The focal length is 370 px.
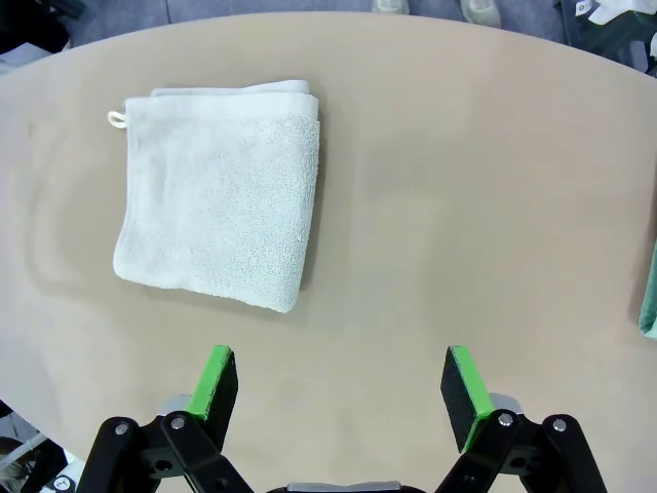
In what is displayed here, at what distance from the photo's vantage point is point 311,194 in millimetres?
288

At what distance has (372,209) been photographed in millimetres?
286

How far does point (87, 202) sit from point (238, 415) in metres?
0.281

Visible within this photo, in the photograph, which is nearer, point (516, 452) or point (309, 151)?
point (516, 452)

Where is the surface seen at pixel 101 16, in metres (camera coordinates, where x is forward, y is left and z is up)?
(1.304, 1.120, 1.165)

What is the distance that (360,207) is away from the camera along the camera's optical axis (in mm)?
288

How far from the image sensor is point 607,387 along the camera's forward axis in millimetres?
258

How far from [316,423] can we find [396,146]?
0.253 m

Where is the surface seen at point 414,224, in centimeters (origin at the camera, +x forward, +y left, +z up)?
(28.0, -6.5, 2.3)

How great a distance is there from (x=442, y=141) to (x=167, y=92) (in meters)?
0.254

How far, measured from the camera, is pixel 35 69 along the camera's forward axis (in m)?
0.353

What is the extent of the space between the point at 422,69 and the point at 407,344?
221 mm

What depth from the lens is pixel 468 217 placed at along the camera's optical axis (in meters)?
0.270

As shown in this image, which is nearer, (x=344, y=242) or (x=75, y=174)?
(x=344, y=242)

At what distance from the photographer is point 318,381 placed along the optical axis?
0.316m

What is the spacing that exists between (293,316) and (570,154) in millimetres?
266

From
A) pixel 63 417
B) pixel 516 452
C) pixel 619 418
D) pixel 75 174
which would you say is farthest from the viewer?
pixel 63 417

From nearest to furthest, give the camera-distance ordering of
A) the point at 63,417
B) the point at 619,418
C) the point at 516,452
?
the point at 516,452 < the point at 619,418 < the point at 63,417

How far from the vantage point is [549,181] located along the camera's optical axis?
9.89 inches

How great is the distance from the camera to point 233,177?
29.8cm

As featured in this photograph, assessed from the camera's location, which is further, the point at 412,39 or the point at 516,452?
the point at 412,39

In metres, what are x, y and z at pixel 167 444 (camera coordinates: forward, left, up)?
(0.086, 0.044, -0.052)

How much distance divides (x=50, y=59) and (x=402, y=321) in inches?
21.10
